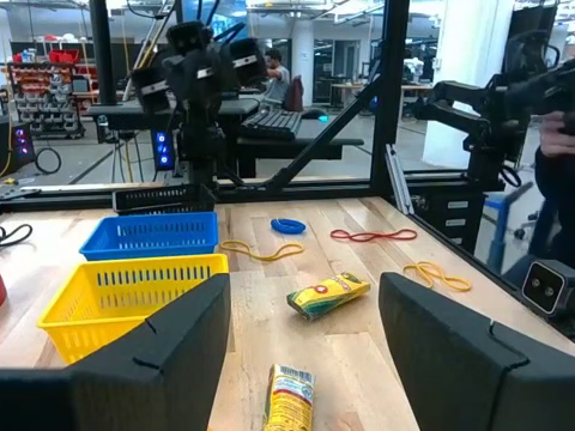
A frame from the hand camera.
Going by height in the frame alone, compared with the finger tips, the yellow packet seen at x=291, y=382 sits lower.
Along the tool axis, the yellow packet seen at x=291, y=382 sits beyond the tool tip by 13 centimeters.
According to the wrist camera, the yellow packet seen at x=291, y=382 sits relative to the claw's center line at 16 centimeters down.
